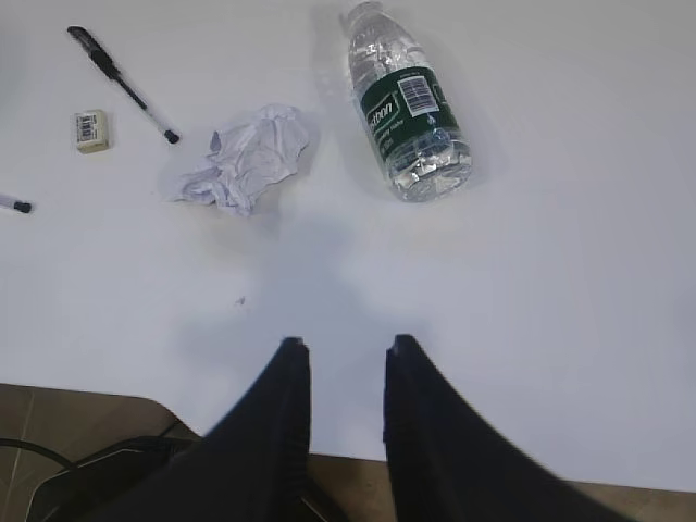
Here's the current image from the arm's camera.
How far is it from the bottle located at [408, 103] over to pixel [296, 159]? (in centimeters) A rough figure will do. Roughly 10cm.
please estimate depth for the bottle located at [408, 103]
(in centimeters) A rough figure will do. The depth is 38cm.
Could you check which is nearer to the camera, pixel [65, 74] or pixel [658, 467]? pixel [658, 467]
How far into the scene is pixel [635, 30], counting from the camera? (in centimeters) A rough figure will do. Close to 46cm.
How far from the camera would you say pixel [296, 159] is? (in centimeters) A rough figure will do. 41cm from the camera.
